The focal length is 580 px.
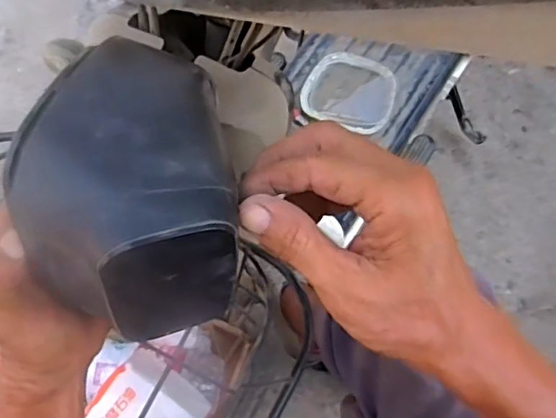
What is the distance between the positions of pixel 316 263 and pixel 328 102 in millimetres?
675

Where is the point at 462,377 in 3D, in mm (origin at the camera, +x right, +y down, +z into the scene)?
(87, 80, 273)

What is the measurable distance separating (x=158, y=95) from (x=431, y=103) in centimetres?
73.3

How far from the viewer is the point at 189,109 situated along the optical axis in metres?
0.28

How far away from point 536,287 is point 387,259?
1004mm

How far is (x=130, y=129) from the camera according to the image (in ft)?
0.86

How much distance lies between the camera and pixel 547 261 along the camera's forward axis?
1160 mm

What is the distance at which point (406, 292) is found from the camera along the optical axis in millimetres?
262

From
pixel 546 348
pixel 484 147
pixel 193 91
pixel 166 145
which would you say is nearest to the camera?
pixel 166 145

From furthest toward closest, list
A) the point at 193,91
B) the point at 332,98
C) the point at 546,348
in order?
1. the point at 546,348
2. the point at 332,98
3. the point at 193,91

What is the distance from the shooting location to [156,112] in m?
0.27

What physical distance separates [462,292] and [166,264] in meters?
0.14

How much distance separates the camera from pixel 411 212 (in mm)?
259

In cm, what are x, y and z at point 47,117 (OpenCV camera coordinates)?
(-10.4, -4.1, 25.8)

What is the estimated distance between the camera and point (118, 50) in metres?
0.29

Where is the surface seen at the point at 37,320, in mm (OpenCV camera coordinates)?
(-126, 59, 303)

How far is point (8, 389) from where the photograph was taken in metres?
0.33

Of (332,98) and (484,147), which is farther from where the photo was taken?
(484,147)

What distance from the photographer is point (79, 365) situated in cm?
34.6

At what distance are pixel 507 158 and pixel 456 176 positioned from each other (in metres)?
0.14

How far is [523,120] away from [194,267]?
1179mm

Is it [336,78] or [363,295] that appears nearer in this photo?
[363,295]

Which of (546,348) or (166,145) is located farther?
(546,348)
